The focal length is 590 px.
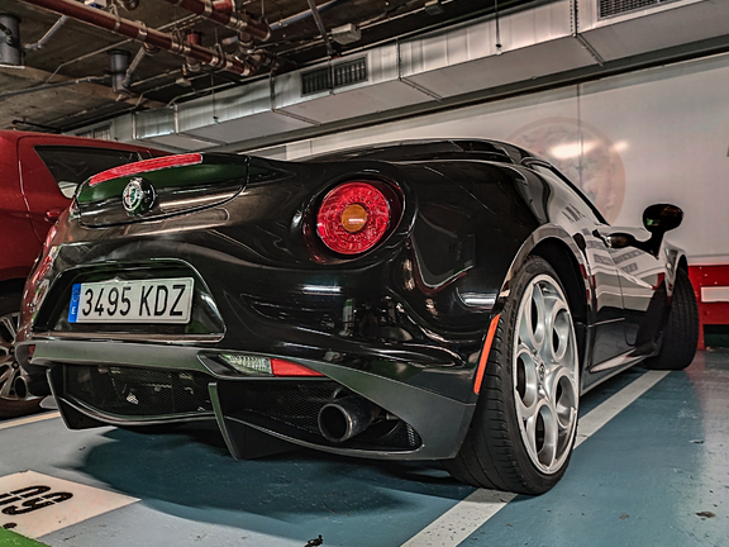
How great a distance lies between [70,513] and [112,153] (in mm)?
2270

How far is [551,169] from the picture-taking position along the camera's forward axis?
8.74ft

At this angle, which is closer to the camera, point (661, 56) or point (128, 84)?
point (661, 56)

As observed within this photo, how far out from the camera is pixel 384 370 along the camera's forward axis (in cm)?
129

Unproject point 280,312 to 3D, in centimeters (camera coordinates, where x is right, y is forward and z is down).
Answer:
(-19, 135, 9)

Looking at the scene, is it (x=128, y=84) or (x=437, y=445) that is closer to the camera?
(x=437, y=445)

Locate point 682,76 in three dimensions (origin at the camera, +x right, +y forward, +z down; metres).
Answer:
(3.12, 5.82, -1.93)

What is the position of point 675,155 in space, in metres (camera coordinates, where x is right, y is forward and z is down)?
(3.08, 5.89, -1.17)

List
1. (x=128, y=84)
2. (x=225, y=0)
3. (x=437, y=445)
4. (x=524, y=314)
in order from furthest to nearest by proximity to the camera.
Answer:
1. (x=128, y=84)
2. (x=225, y=0)
3. (x=524, y=314)
4. (x=437, y=445)

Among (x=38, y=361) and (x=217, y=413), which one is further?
(x=38, y=361)

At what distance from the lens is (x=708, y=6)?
190 inches

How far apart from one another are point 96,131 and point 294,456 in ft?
32.4

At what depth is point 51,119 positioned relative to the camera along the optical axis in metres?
10.6

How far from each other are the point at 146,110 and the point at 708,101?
774 centimetres

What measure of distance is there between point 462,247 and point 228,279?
0.57 m

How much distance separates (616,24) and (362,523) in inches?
198

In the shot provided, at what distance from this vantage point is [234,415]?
140 centimetres

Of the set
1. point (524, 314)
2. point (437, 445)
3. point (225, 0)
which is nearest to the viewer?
point (437, 445)

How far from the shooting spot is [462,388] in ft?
4.41

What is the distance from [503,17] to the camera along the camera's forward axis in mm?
5662

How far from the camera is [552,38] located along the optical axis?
540 cm

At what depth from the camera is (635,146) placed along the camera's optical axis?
6111mm

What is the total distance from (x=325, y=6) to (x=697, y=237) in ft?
13.8
